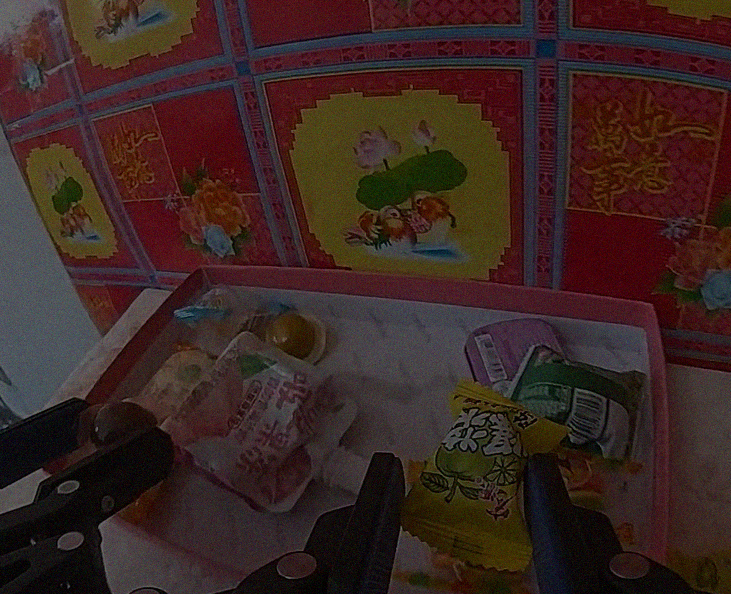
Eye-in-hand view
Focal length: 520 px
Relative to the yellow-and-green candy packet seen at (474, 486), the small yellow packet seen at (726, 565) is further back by 3 centimetres.
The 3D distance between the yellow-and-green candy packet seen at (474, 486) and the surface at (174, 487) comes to 18 centimetres.
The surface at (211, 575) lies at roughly 19 centimetres from the camera.
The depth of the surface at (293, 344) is 28 centimetres.
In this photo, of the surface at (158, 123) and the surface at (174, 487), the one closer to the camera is the surface at (174, 487).
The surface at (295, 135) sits 26 centimetres from the camera.
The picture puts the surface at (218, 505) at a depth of 22 centimetres.
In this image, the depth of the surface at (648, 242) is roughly 21 centimetres.
